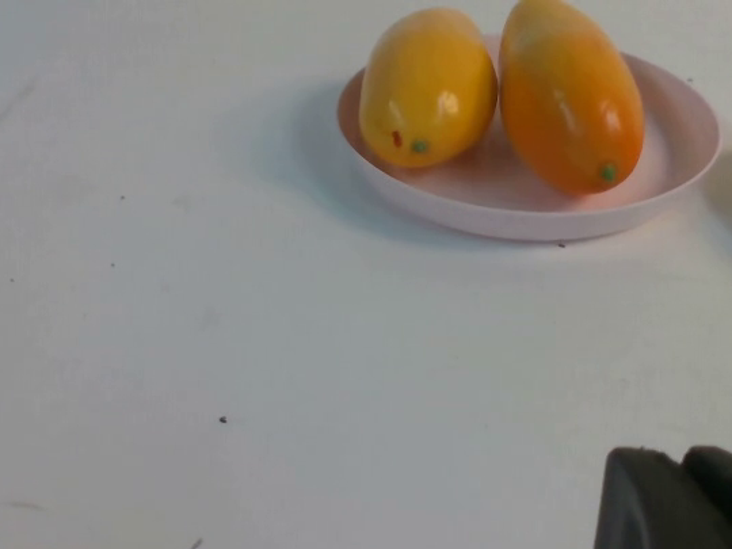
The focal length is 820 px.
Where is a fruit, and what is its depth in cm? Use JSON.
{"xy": [429, 91], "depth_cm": 35.6}
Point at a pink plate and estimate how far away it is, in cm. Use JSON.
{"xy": [483, 193], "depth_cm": 38.5}
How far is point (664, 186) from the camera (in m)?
0.384
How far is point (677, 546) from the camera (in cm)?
8.2
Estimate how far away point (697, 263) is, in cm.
34.7
